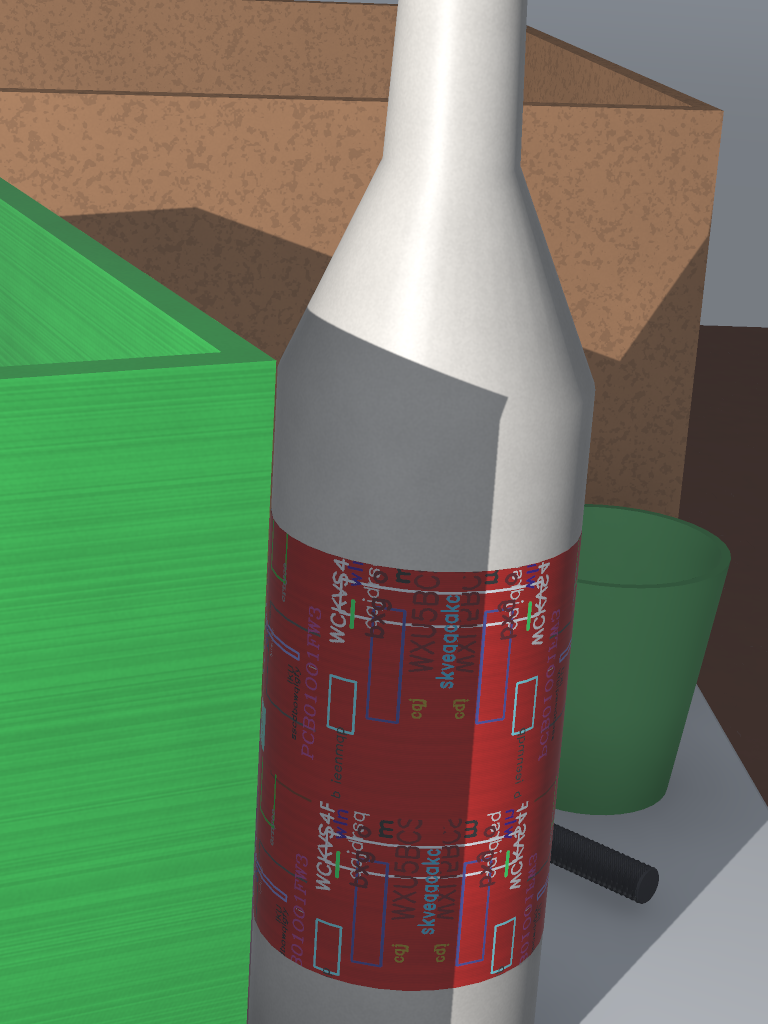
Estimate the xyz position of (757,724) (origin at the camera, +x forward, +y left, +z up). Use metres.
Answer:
(3.055, -0.538, -0.306)

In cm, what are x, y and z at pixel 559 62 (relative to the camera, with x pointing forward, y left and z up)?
(86.4, -7.1, 18.3)

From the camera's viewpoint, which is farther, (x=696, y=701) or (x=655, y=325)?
(x=696, y=701)

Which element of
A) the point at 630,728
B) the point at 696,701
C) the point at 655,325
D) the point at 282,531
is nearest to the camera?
the point at 282,531

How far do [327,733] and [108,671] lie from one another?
12.4cm

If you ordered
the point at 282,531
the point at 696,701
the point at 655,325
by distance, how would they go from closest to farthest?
the point at 282,531, the point at 655,325, the point at 696,701

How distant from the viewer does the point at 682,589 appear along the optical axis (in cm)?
67.0

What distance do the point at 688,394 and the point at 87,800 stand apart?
1.325 feet

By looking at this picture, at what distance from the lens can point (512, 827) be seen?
0.516 m

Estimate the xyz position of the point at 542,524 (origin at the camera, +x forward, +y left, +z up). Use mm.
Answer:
(491, -37, -3)

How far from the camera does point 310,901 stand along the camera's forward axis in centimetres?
52.1

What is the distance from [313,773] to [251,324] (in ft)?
0.773

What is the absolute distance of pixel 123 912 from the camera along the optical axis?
1.336 feet

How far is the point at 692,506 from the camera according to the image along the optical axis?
156.14 inches

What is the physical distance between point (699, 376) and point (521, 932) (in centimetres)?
439.0

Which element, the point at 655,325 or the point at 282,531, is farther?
the point at 655,325

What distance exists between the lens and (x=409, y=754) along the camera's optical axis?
1.637 ft

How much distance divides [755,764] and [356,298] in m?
2.533

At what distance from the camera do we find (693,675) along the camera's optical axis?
697 millimetres

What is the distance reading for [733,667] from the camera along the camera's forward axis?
10.658 feet

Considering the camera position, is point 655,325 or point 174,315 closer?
point 174,315

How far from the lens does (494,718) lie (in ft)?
1.643

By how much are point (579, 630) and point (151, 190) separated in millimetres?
197
